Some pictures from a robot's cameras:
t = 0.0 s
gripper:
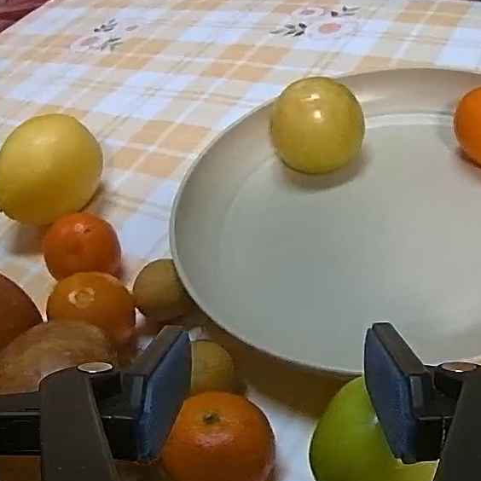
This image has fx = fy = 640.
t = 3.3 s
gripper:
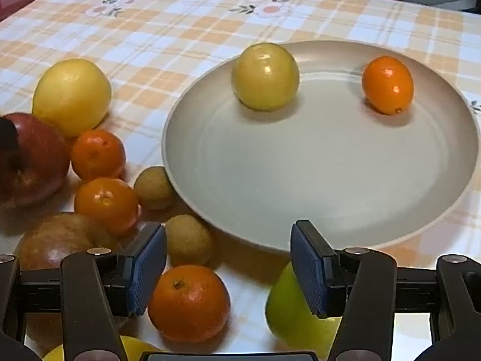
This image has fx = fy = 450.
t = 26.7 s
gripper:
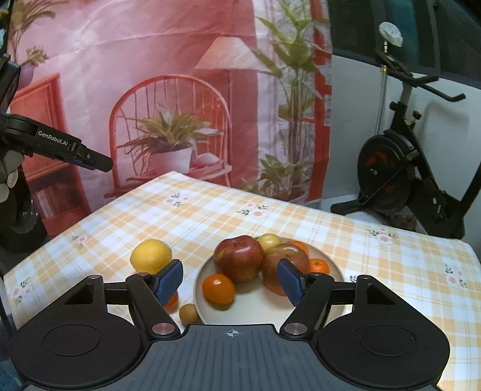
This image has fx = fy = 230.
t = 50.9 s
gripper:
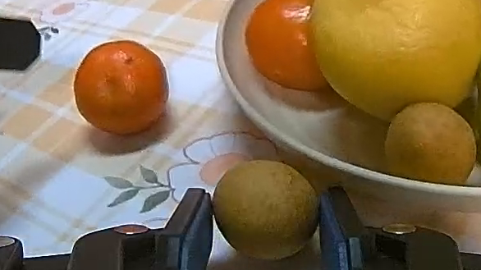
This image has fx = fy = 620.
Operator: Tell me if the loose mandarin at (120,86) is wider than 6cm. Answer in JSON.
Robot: {"answer": false}
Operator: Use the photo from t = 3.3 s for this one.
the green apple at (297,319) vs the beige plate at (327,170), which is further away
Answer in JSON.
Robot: {"answer": "beige plate"}
